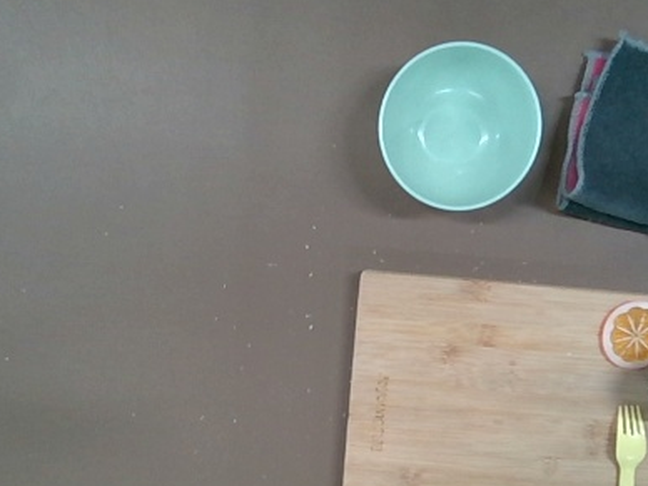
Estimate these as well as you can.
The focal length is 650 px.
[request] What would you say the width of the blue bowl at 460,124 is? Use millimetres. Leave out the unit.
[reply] 119
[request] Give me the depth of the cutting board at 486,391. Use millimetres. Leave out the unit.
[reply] 551
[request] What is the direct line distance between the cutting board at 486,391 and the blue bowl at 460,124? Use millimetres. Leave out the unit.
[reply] 221
